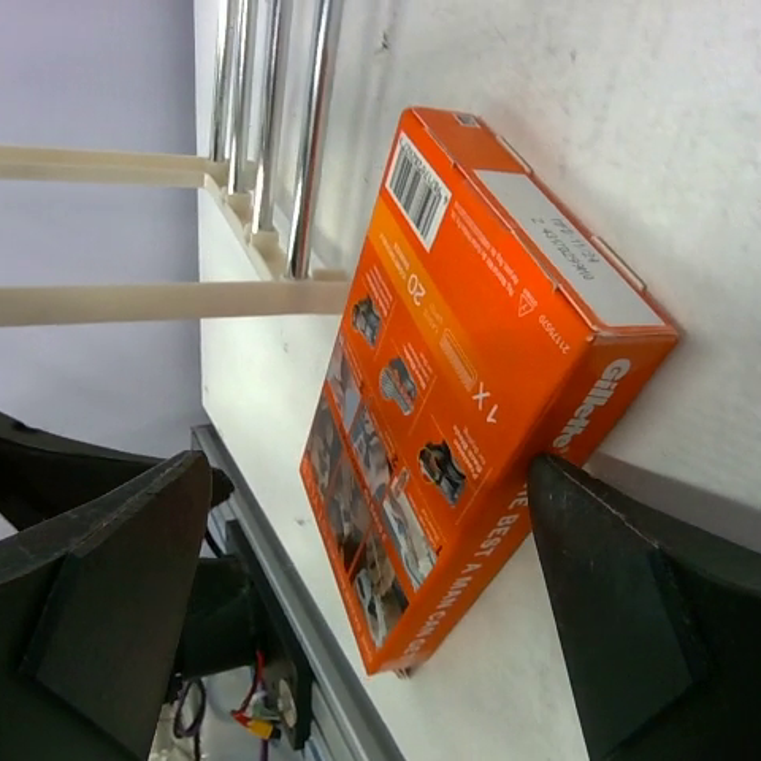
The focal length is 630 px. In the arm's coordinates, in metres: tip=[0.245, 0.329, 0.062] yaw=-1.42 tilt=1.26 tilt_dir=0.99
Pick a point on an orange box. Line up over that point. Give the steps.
Orange box: at (497, 336)
Going straight down, the gripper lands at: (463, 443)
Error right in the picture ≈ 0.013 m
Error up in the picture ≈ 0.029 m
Picture right, in the arm's axes = (cos(yaw), sin(yaw)) = (cos(-1.42), sin(-1.42)) = (0.150, -0.989)
Picture up, in the arm's axes = (-sin(yaw), cos(yaw)) = (0.989, 0.150)
Move = error right × picture right + error up × picture up = 0.013 × (0.150, -0.989) + 0.029 × (0.989, 0.150) = (0.031, -0.009) m
Target = tip + move = (0.245, 0.329) + (0.031, -0.009) = (0.276, 0.320) m
Length of the move = √(0.031² + (-0.009)²) = 0.032 m
Lined up before moving (within 0.02 m)? 0.032 ≥ 0.02, so no
